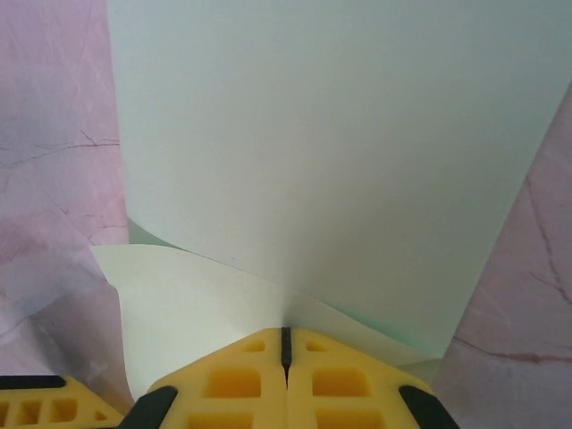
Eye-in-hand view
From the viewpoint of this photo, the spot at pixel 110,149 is 0.109 m away.
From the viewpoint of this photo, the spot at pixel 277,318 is 0.094 m away.
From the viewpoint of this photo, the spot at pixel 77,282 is 0.149 m away.
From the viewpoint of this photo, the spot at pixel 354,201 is 0.073 m away.
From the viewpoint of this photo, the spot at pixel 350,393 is 0.071 m away.
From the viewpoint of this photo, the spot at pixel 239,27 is 0.074 m away.
